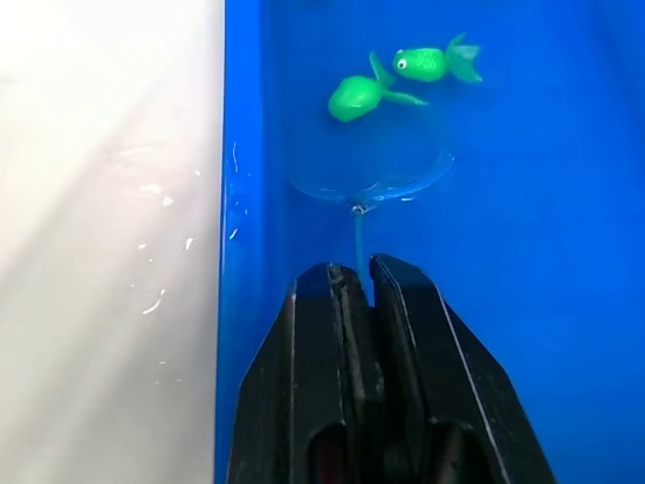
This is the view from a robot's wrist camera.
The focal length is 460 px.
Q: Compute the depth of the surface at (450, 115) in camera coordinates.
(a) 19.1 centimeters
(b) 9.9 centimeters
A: a
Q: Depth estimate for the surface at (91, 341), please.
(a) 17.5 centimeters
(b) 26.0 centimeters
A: a
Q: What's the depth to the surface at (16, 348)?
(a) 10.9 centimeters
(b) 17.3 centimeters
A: b
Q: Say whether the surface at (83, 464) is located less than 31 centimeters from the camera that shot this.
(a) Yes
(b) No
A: a
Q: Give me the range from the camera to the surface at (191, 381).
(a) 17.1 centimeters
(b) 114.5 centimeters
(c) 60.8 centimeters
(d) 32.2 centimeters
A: a
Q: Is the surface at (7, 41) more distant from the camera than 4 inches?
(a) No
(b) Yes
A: b
